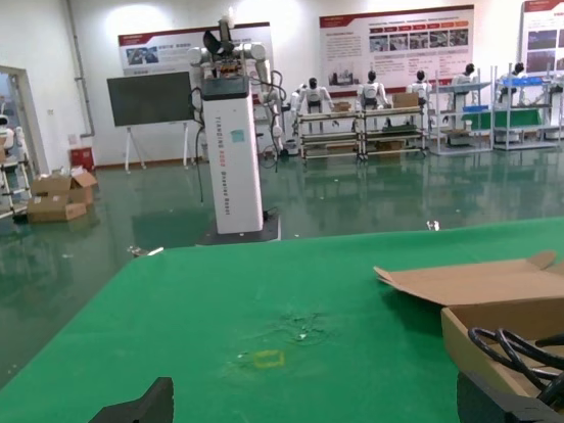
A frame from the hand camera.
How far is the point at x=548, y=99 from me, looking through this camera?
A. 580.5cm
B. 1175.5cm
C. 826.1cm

A

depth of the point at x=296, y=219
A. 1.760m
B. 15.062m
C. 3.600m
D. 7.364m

C

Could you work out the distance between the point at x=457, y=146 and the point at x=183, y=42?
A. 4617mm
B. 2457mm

A

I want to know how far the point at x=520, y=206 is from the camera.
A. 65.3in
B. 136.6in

B

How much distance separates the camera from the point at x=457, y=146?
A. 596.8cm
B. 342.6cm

A

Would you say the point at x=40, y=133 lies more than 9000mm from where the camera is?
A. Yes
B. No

B

